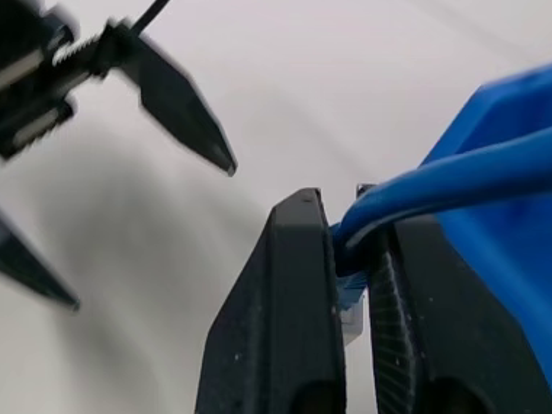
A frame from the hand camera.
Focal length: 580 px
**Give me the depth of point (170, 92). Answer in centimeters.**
The camera is 21.7 cm from point (170, 92).

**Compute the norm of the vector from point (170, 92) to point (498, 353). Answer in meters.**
Around 0.178 m.

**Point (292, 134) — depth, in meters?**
About 0.337 m from the camera.

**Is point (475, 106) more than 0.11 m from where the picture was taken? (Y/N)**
Y

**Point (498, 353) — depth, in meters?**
Somewhere near 0.063 m.

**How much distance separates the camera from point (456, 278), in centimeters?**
Maybe 7.0 cm.

